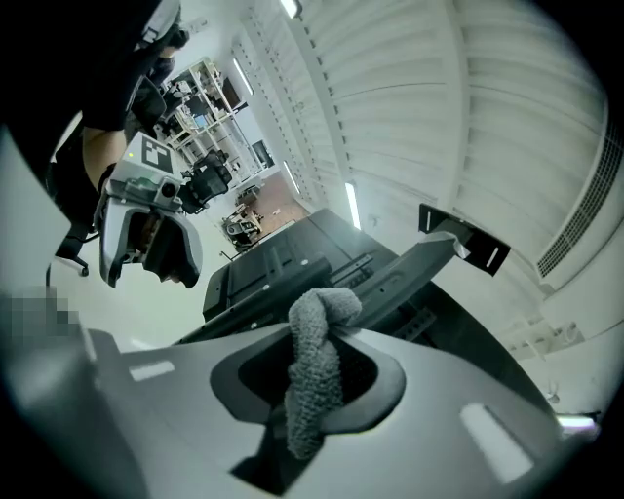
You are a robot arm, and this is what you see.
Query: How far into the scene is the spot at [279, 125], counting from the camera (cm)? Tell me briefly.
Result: Somewhere near 377 centimetres.
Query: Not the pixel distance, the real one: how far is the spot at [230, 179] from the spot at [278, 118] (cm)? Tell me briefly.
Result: approx 302 centimetres
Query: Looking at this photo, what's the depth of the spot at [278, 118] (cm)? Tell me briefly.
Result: 348 centimetres from the camera.
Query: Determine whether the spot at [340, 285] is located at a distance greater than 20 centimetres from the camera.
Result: Yes.
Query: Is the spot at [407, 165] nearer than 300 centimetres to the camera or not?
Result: Yes.
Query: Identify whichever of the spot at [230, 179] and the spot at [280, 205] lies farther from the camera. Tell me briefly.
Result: That would be the spot at [280, 205].
